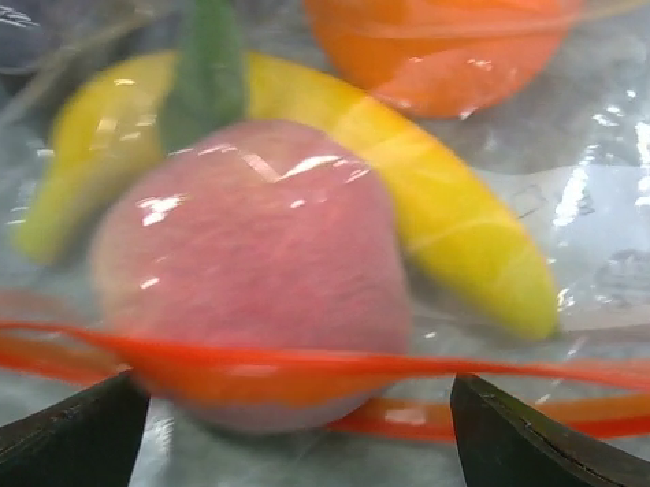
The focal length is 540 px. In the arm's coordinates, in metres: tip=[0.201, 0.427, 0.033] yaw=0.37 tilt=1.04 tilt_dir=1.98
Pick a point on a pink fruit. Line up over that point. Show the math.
Pink fruit: pixel (255, 241)
Where the gripper would land: (296, 386)
Gap right in the image ≈ -0.009 m
Gap up in the image ≈ 0.036 m
Image right, in the arm's axes = (cos(yaw), sin(yaw)) = (cos(0.37), sin(0.37)) = (0.932, 0.362)
Image up, in the arm's axes = (-sin(yaw), cos(yaw)) = (-0.362, 0.932)
Move = gap right × image right + gap up × image up = -0.009 × (0.932, 0.362) + 0.036 × (-0.362, 0.932) = (-0.021, 0.030) m
Target = tip + move = (0.201, 0.427) + (-0.021, 0.030) = (0.180, 0.457) m
Distance to move = √((-0.021)² + 0.030²) = 0.037 m
Lined up to begin with (within 0.02 m)? 0.037 ≥ 0.02, so no
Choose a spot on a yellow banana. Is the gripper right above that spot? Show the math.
Yellow banana: pixel (461, 234)
Where the gripper would land: (296, 386)
Gap right in the image ≈ 0.045 m
Gap up in the image ≈ 0.042 m
Image right, in the arm's axes = (cos(yaw), sin(yaw)) = (cos(0.37), sin(0.37)) = (0.932, 0.362)
Image up, in the arm's axes = (-sin(yaw), cos(yaw)) = (-0.362, 0.932)
Move = gap right × image right + gap up × image up = 0.045 × (0.932, 0.362) + 0.042 × (-0.362, 0.932) = (0.027, 0.055) m
Target = tip + move = (0.201, 0.427) + (0.027, 0.055) = (0.228, 0.482) m
Distance to move = √(0.027² + 0.055²) = 0.061 m
Lined up (within 0.02 m)? 0.061 ≥ 0.02, so no
